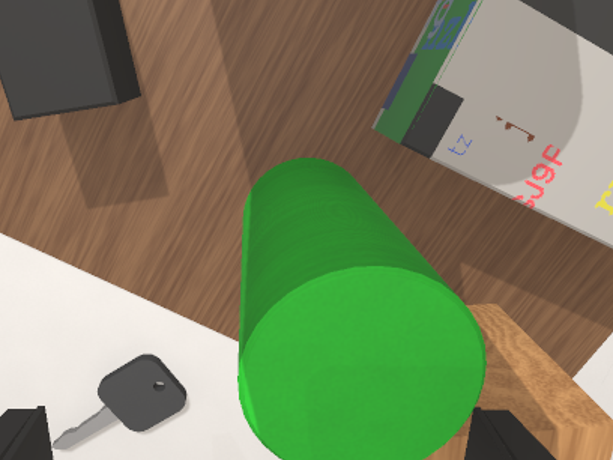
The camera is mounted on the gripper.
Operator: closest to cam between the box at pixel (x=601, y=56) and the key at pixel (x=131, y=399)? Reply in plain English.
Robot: The box sits closer.
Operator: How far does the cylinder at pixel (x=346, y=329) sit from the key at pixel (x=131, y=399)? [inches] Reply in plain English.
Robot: Around 4.8 in, point to point.
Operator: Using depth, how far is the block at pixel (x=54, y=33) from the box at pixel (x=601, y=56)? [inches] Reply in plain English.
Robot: Just about 4.9 in.
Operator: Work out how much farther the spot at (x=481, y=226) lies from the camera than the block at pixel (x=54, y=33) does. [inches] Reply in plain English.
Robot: That's about 2.3 in.
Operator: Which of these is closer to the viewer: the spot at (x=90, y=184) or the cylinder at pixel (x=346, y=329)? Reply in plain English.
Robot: The cylinder at pixel (x=346, y=329), by the look of it.
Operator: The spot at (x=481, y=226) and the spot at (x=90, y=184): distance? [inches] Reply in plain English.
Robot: Estimated: 4.9 in.
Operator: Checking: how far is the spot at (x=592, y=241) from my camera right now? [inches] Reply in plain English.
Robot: 6.7 in from the camera.
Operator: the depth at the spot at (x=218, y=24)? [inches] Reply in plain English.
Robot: 5.3 in from the camera.
